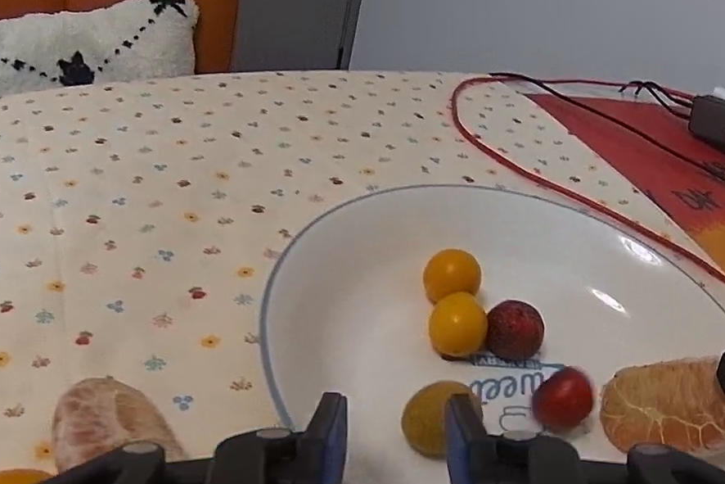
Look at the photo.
(1) If the red fruit at (563, 402) is tapped gently on its left side as the camera sees it, so it shifts a bit, are the small olive-brown round fruit at (422, 417) and the red fruit at (563, 402) closer together or further apart afterwards?
Solution: Further apart
(2) From the camera's viewpoint, would 'go left of the small olive-brown round fruit at (422, 417)' be a good hint for finding the red fruit at (563, 402)?
Solution: No
